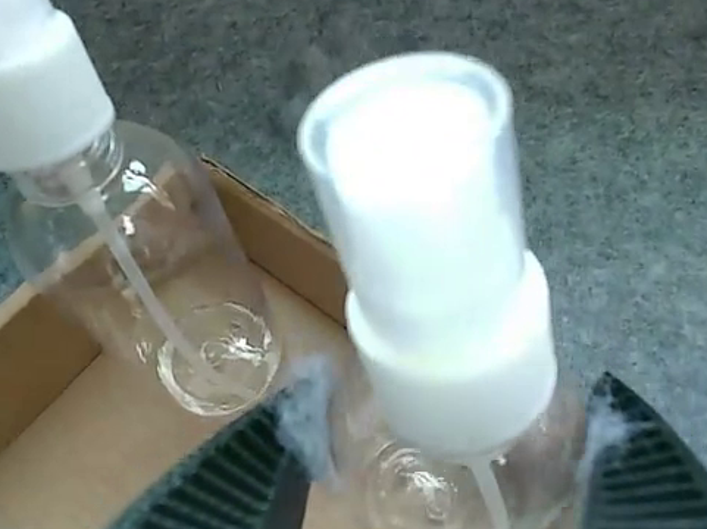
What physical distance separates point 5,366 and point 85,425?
3.1 cm

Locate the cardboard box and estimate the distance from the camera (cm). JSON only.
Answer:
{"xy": [13, 385], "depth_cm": 18.4}

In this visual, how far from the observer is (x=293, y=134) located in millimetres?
247

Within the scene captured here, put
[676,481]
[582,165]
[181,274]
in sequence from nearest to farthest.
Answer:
[676,481], [181,274], [582,165]

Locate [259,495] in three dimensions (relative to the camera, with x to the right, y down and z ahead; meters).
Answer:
(-0.014, 0.034, 0.097)

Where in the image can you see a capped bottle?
(446,369)

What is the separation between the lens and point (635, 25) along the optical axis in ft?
0.840

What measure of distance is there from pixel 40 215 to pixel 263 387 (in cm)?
9.1

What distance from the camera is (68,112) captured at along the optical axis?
0.103 meters

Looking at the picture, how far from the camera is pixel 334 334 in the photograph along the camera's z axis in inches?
7.99

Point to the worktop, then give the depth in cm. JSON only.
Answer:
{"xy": [644, 119], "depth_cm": 23.5}

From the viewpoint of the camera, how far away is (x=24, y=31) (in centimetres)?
9.6

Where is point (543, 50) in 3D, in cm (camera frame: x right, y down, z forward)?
(7.1, -8.0, 25.4)

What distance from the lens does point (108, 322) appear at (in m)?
0.144

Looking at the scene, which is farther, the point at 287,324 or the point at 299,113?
the point at 299,113

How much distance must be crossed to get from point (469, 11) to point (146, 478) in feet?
0.684

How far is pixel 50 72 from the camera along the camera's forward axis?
0.325ft

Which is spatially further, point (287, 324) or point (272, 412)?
point (287, 324)

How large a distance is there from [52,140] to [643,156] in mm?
191

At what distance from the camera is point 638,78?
0.801ft
